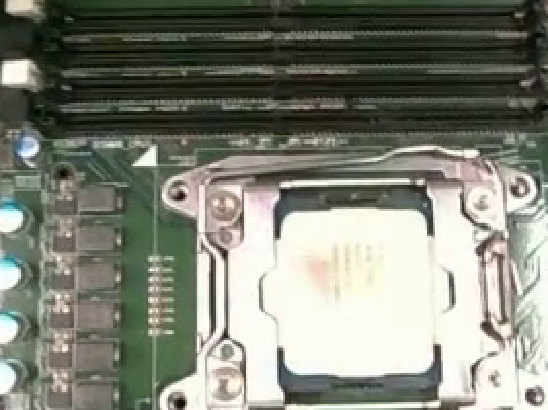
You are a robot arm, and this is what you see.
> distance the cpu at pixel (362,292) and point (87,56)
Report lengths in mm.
Looks like 101 mm.
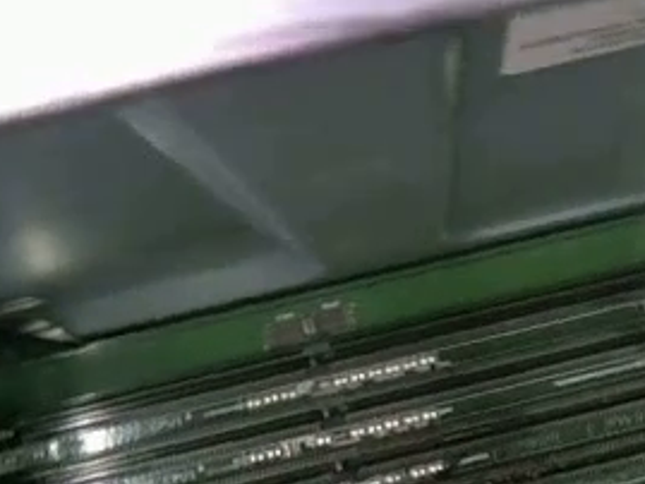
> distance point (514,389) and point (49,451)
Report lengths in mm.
Looks like 89 mm.
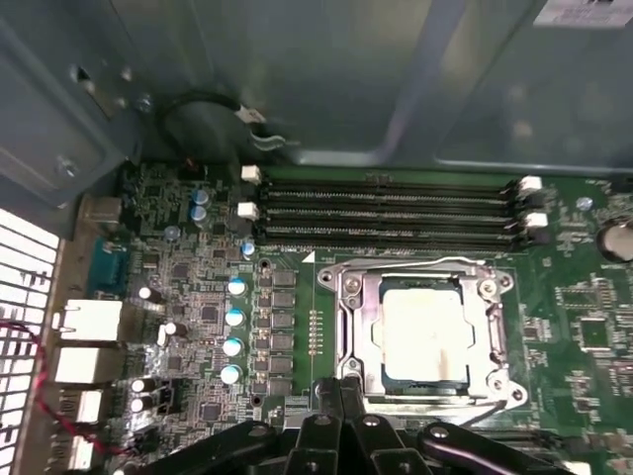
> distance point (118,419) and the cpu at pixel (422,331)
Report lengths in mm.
Looks like 151 mm.
